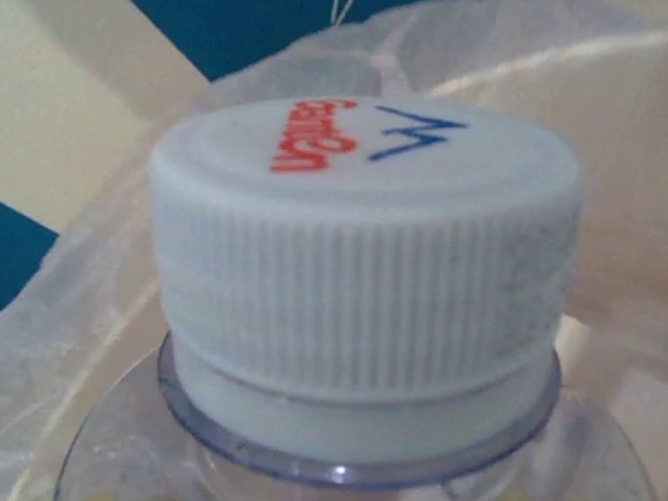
### What's the z-distance of the point at column 116, row 218 from the camera?
(1) 7.1 cm
(2) 3.4 cm
(3) 15.0 cm
(3) 15.0 cm

### Does the point at column 634, row 399 or the point at column 317, row 84 sit farther from the camera?
(1) the point at column 317, row 84
(2) the point at column 634, row 399
(2) the point at column 634, row 399

### The point at column 617, row 225 or the point at column 45, row 48, farther from camera?
(1) the point at column 45, row 48
(2) the point at column 617, row 225
(1) the point at column 45, row 48

### Estimate depth: the point at column 130, row 289.
(1) 10.8 cm
(2) 21.4 cm
(3) 15.2 cm
(3) 15.2 cm

